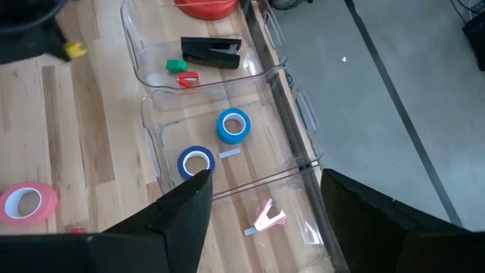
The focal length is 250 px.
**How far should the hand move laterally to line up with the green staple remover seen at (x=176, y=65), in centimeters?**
14.7 left

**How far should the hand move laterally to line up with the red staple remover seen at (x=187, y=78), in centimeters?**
12.6 left

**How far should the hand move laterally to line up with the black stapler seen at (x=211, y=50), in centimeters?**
8.3 left

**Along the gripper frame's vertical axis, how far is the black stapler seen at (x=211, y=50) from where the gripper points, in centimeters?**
4.6 up

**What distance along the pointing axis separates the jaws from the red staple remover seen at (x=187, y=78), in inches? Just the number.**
15.0

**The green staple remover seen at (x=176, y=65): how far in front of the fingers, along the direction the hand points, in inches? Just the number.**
15.2

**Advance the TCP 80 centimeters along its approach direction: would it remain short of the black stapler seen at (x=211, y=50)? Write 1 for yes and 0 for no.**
0

